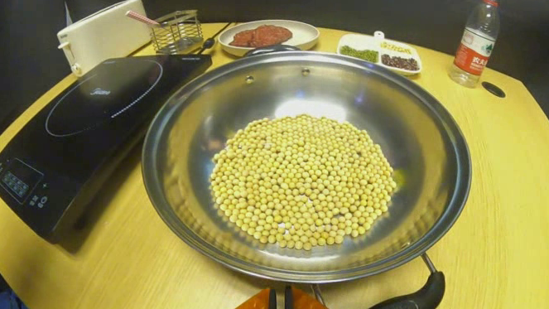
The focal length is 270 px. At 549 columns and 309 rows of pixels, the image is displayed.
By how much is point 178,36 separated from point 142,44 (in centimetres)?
15.4

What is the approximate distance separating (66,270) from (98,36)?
1.755ft

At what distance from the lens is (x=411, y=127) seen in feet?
0.770

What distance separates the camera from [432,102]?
21.7 cm

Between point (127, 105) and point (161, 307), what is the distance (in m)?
0.259

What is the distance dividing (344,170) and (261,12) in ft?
1.905

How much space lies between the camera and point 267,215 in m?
0.211

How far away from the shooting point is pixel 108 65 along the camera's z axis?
0.402 m

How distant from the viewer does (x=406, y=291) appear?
16.4 centimetres

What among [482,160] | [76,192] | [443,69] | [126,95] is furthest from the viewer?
[443,69]

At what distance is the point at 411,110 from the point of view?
237mm

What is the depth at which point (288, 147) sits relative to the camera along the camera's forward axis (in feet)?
0.862

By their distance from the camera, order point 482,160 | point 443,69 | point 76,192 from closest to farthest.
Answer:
1. point 76,192
2. point 482,160
3. point 443,69

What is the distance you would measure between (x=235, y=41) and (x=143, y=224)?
1.425ft

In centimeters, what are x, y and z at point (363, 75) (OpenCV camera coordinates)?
(9.5, -9.9, 26.7)

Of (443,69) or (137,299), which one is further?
(443,69)

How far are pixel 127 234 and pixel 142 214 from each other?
29 mm

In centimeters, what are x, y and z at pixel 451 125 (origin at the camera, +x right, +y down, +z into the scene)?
(15.3, -3.3, 19.4)

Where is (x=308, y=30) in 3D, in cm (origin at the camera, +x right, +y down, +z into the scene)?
(7.3, -31.4, 52.9)

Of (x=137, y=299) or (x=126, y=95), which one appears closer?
(x=137, y=299)

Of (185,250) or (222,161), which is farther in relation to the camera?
(222,161)

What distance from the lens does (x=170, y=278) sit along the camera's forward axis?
7.37 inches

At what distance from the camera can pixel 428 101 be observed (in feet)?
0.726
